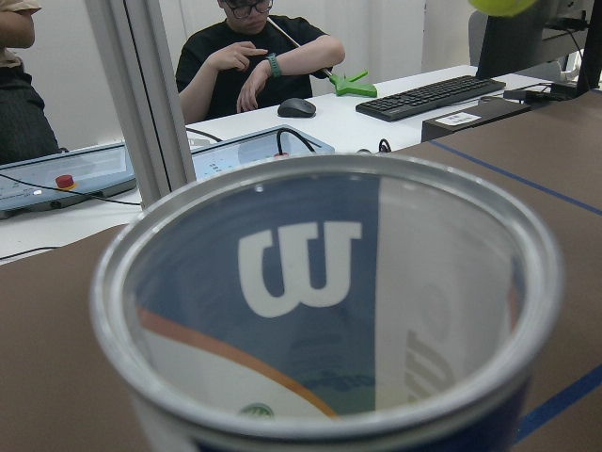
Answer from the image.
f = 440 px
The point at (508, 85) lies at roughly 49.9 in from the camera.
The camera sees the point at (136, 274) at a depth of 4.8 in.
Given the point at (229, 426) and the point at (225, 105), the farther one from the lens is the point at (225, 105).
